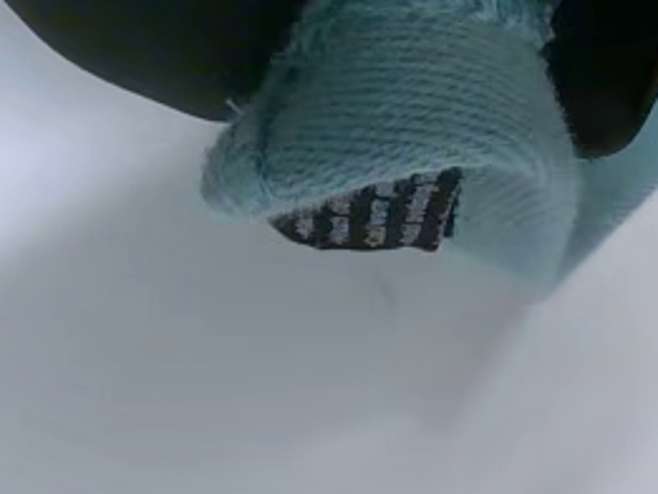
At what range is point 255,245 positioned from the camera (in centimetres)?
23.0

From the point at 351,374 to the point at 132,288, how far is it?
5.3 centimetres

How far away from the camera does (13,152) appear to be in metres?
0.221

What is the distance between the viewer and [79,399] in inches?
8.48

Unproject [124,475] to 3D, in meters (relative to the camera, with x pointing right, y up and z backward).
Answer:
(-0.041, -0.047, -0.215)

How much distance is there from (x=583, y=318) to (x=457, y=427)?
0.148ft

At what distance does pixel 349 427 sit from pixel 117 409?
5.1 cm

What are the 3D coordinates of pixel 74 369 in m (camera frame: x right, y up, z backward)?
(-0.052, -0.025, -0.216)

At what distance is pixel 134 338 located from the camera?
0.724ft

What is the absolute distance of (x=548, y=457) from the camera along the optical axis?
0.242m

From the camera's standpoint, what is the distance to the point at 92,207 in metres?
0.223

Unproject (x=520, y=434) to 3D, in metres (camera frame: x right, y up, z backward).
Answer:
(0.047, -0.045, -0.241)

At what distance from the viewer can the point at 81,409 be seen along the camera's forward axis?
21.5 centimetres

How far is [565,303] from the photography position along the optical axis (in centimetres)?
25.2

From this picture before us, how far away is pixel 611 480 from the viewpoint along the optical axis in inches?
9.65
